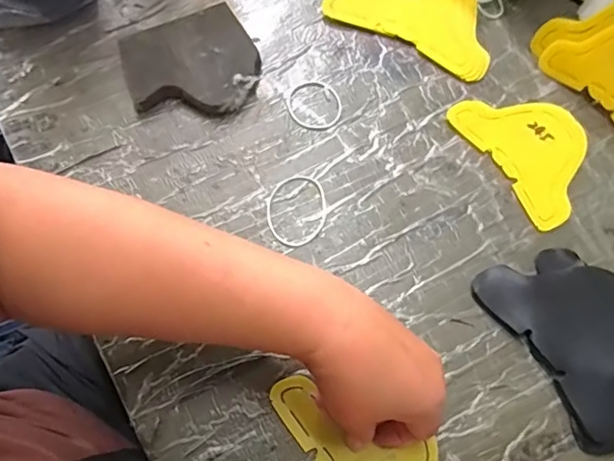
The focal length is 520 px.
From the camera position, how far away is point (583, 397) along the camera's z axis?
359 mm

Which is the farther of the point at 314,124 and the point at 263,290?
the point at 314,124

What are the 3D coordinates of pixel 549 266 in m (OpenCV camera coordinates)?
(0.185, 0.029, 0.396)

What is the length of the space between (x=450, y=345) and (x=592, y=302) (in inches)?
4.27

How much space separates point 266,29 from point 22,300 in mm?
316

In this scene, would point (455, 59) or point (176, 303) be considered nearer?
point (176, 303)

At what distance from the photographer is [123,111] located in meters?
0.440

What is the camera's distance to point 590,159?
438mm

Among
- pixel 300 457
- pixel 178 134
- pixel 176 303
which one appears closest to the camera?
pixel 176 303

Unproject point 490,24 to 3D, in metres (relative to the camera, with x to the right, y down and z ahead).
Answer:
(0.164, -0.180, 0.485)

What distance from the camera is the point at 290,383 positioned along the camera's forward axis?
36.6cm

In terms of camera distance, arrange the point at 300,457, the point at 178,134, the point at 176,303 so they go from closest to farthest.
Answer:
the point at 176,303 → the point at 300,457 → the point at 178,134

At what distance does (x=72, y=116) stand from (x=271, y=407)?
0.945ft

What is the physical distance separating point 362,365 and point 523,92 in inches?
12.01

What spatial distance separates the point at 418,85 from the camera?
45.9 centimetres

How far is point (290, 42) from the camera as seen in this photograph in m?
0.470

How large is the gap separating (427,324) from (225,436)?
0.171 m

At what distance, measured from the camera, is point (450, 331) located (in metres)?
0.386

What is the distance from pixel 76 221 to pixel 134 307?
54 mm

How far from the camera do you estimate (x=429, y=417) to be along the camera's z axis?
305 mm

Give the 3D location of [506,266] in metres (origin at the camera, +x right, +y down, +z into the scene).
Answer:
(0.154, 0.029, 0.399)

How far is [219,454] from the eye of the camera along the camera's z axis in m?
0.347
